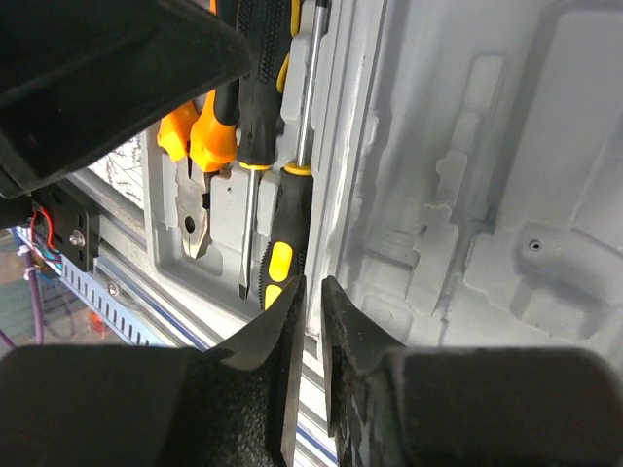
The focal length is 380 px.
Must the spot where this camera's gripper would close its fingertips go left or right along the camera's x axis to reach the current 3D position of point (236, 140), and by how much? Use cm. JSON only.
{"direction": "left", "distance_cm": 3.8}

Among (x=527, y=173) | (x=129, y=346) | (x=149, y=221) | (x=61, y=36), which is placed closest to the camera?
(x=129, y=346)

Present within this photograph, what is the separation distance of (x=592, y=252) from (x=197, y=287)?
0.664ft

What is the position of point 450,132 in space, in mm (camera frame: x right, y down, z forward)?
(53, -41, 148)

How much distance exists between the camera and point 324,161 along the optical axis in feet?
0.515

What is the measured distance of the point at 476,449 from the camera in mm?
29

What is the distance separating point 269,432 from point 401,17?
14.3cm

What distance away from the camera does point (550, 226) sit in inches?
5.18

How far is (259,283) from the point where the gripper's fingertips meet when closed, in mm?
52

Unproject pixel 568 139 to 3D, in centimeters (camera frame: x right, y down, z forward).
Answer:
(8.2, -3.2, 12.2)

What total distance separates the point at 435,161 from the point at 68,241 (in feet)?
1.038

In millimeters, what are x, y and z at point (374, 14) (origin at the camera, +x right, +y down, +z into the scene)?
(21, -80, 134)

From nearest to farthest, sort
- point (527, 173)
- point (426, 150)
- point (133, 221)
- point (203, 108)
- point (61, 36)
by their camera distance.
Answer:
point (61, 36), point (527, 173), point (426, 150), point (203, 108), point (133, 221)

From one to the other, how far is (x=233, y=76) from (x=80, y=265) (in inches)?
10.84

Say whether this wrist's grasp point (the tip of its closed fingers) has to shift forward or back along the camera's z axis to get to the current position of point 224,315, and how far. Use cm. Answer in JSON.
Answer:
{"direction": "forward", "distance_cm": 7.6}

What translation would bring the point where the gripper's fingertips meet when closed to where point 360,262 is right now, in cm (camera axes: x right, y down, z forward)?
(2.2, -0.7, 2.9)

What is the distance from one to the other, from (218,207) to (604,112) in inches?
6.54

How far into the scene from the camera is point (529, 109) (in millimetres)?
129

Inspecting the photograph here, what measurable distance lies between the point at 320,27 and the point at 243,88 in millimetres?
40

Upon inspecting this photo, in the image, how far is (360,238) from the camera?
17.2cm

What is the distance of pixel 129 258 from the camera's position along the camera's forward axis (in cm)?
29.9

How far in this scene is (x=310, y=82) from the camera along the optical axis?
154 millimetres

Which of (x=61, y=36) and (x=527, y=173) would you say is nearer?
(x=61, y=36)

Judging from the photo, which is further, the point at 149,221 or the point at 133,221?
the point at 133,221

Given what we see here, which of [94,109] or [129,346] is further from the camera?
[94,109]

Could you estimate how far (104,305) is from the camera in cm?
34.2

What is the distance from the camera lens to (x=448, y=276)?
0.511ft
